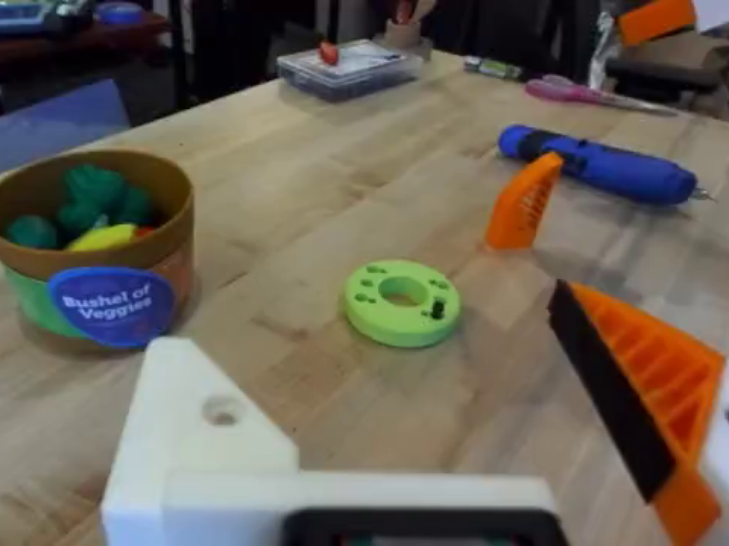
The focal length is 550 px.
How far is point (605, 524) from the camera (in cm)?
30.4
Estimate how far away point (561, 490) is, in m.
0.319
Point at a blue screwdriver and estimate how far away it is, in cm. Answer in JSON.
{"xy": [596, 164], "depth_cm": 59.7}
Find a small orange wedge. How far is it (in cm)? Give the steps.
Position in the image: (524, 200)
Endpoints: (503, 249), (540, 156)
Apparent size = √((540 - 503)² + (249 - 156)²) = 100 px
Actual size ≈ 8.7 cm
Depth = focal length × actual size / apparent size = 550 × 8.7 / 100 = 47.9 cm
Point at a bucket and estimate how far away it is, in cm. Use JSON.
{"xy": [87, 288], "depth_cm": 33.4}
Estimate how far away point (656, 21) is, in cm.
33.0
